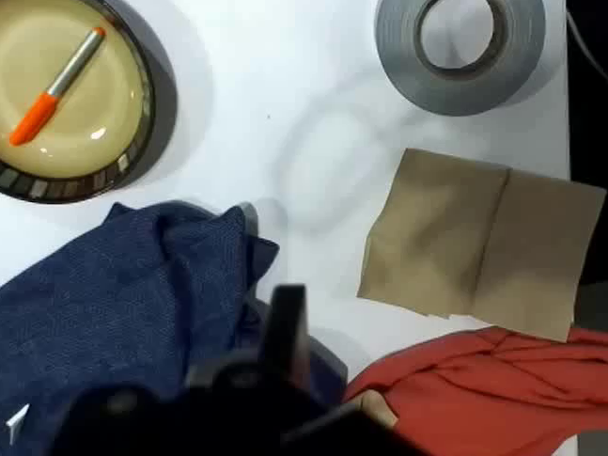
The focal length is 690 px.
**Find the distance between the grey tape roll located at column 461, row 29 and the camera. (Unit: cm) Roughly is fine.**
64

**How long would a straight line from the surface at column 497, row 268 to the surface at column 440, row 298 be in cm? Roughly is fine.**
7

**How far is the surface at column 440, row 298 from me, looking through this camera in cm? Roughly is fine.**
74

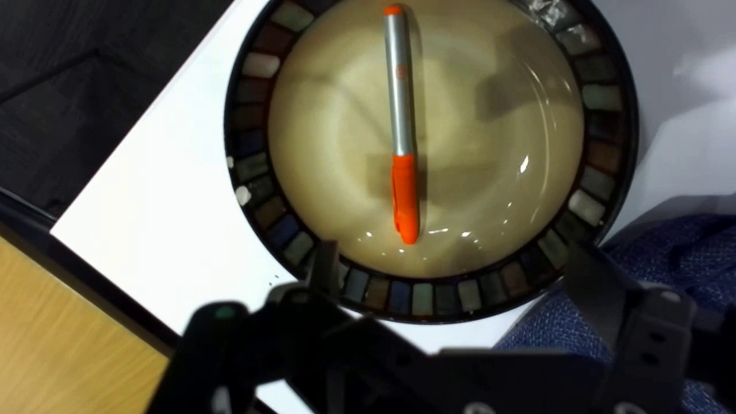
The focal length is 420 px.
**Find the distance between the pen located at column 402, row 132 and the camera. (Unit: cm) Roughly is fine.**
24

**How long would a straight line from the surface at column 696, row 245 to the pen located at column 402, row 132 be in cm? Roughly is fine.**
18

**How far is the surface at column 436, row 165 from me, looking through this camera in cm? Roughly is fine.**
26

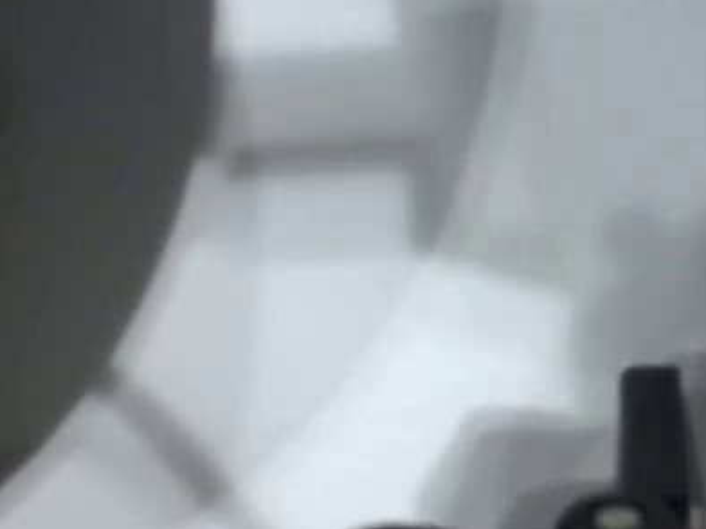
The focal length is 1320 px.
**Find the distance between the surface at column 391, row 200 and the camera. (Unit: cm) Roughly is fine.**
17

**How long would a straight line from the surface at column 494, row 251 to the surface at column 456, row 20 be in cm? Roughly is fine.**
3

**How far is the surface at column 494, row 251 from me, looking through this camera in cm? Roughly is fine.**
17

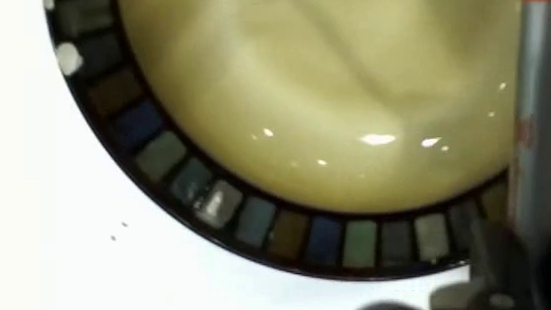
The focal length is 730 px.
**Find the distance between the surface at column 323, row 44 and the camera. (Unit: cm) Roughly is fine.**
29

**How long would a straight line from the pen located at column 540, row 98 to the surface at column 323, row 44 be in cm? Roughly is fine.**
15

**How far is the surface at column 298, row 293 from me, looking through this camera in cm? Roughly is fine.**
35

